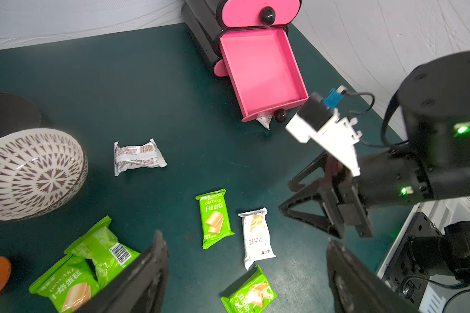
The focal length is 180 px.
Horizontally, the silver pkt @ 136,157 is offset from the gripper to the left.
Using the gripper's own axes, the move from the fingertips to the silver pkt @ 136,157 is 18.2 cm to the left, 5.7 cm down and 19.3 cm forward.
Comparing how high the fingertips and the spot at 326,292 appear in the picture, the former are higher.
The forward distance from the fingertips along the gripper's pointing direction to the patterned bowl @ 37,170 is 15.3 cm.
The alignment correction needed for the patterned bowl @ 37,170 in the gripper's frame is 30.3 cm to the left and 5.5 cm down.
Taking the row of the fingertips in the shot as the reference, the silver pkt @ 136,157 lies above it.
